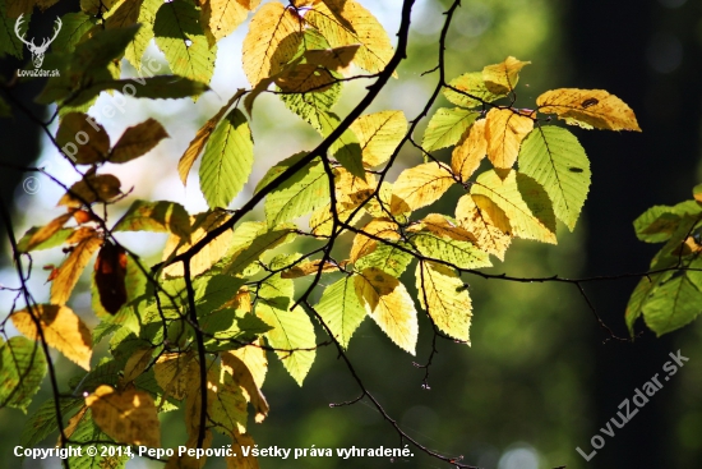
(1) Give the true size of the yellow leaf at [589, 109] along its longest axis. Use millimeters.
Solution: 67 mm.
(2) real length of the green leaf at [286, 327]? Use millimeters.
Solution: 81 mm.
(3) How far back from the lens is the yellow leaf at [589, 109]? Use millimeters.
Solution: 635 mm.
